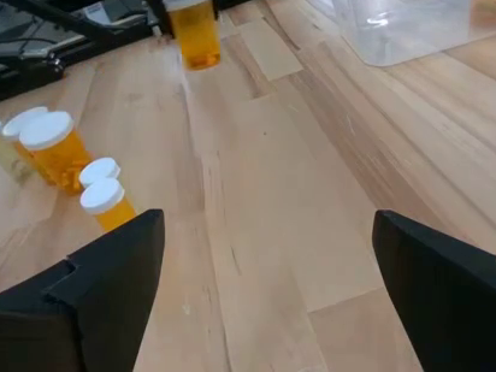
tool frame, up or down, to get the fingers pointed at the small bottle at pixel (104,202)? Down.
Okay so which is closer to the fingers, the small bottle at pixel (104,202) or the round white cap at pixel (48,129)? The small bottle.
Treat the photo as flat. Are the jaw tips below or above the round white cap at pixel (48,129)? Below.
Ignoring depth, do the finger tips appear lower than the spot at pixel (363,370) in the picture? No.
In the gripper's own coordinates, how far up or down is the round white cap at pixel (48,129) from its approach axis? 1.5 inches down.
